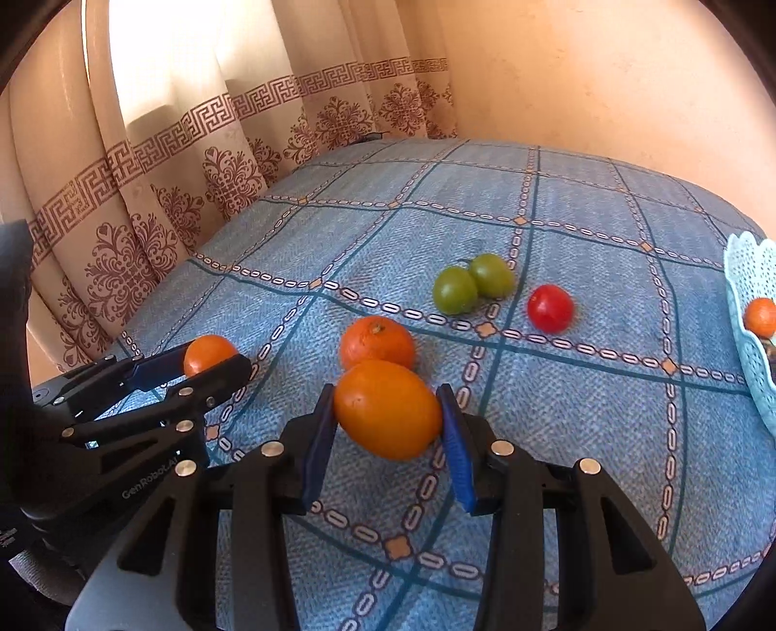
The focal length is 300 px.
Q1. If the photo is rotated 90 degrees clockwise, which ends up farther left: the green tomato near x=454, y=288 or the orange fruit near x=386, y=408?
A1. the orange fruit

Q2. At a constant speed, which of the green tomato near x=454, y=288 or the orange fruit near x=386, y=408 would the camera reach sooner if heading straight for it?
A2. the orange fruit

